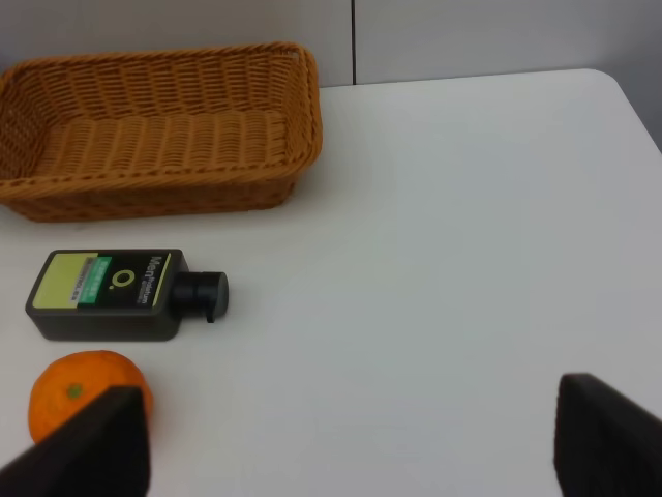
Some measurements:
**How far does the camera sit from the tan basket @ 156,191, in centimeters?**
about 49.9 cm

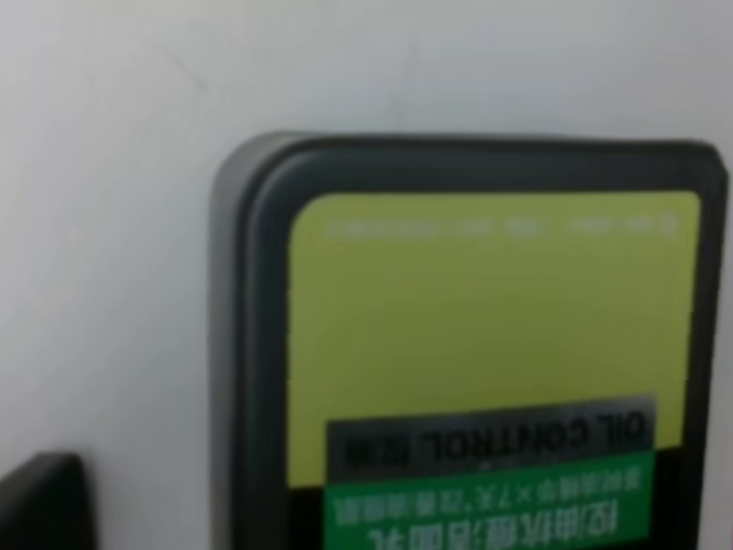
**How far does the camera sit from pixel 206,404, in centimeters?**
about 13.6 cm

